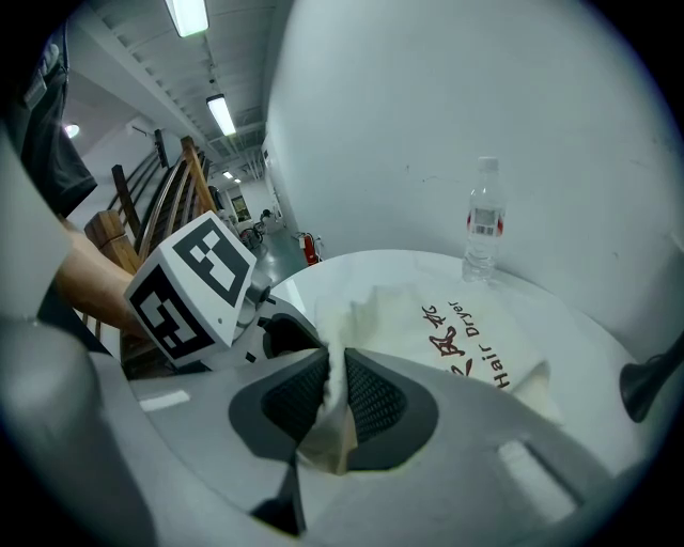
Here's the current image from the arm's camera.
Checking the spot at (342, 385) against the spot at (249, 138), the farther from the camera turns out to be the spot at (249, 138).
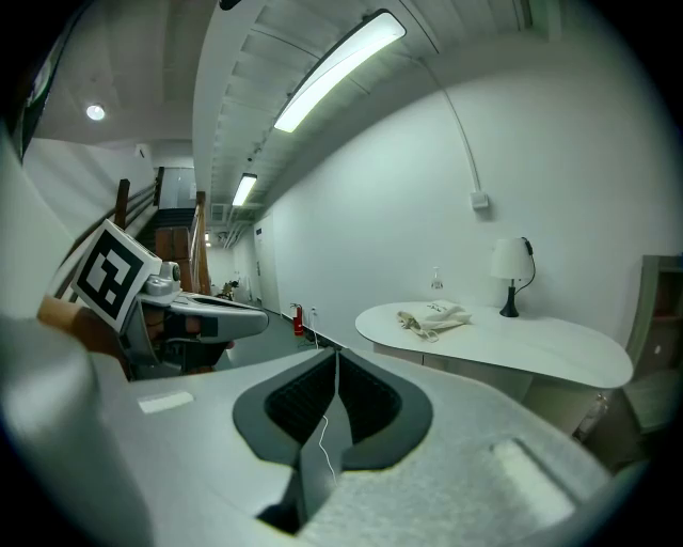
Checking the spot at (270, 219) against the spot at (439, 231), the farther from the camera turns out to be the spot at (270, 219).
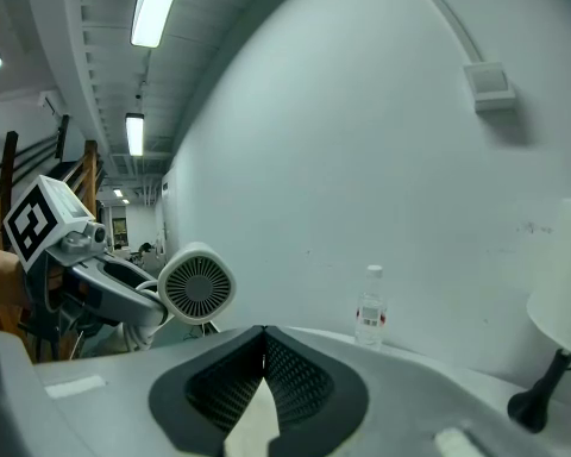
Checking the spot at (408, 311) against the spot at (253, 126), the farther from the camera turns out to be the spot at (253, 126).
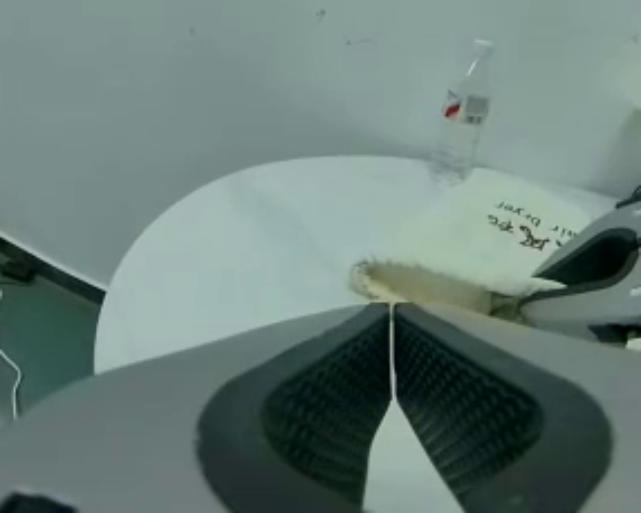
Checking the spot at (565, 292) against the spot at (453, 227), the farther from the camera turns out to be the spot at (453, 227).
